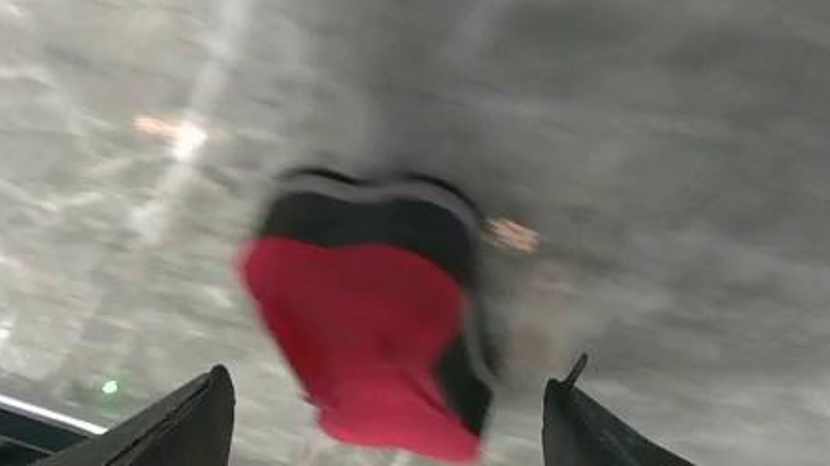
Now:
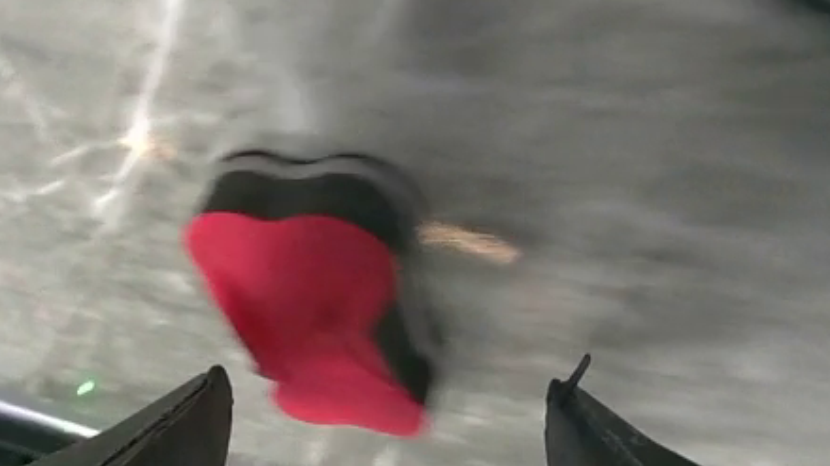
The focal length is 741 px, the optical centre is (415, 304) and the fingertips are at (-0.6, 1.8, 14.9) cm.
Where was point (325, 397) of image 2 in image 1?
[377, 422]
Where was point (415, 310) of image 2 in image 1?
[476, 338]
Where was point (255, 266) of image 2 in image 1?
[312, 293]
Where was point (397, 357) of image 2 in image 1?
[455, 388]
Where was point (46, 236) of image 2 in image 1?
[80, 246]
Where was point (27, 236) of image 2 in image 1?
[60, 245]
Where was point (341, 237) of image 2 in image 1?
[405, 266]
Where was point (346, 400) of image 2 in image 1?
[399, 427]
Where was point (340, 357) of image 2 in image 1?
[396, 385]
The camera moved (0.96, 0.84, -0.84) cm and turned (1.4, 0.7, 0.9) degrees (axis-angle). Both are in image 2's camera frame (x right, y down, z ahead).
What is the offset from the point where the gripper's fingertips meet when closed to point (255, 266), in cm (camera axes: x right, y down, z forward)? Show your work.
Same point in image 1: (312, 293)
Lens distortion: small
Without the rotation = (312, 293) rotated by (-1.4, -0.7, -0.9) degrees = (303, 313)
Shift in x = 303 - 255 = 48 px
Pixels from centre = 303 - 415 = -112 px
Depth = (focal length · move right - pixels from centre · move ahead) / shift = (741 · 0.96 - (-112) · (-0.84)) / 48 = (711.36 - 94.08) / 48 = 617.28 / 48 = 12.9 cm
Right of the camera = (x - centre x) · depth / focal length = (255 - 415) · 12.9 / 741 = -2.8 cm
Down from the camera = (y - centre y) · depth / focal length = (266 - 304) · 12.9 / 741 = -0.7 cm
From the fingertips = (right, down, depth) - fingertips = (-2.8, -0.7, 12.9) - (-0.6, 1.8, 14.9) = (-2.2, -2.5, -2.0) cm
Would the fingertips close on that exact spot? no
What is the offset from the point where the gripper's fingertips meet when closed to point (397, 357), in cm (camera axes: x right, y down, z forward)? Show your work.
Same point in image 1: (455, 388)
Lens distortion: small
Without the rotation = (455, 388) rotated by (-1.4, -0.7, -0.9) degrees = (447, 406)
Shift in x = 447 - 397 = 50 px
Pixels from centre = 447 - 415 = 32 px
Depth = (focal length · move right - pixels from centre · move ahead) / shift = (741 · 0.96 - 32 · (-0.84)) / 50 = (711.36 - (-26.88)) / 50 = 738.24 / 50 = 14.8 cm
Right of the camera = (x - centre x) · depth / focal length = (397 - 415) · 14.8 / 741 = -0.4 cm
Down from the camera = (y - centre y) · depth / focal length = (357 - 304) · 14.8 / 741 = 1.1 cm
From the fingertips = (right, down, depth) - fingertips = (-0.4, 1.1, 14.8) - (-0.6, 1.8, 14.9) = (0.2, -0.7, -0.1) cm
Would the fingertips close on that exact spot? yes
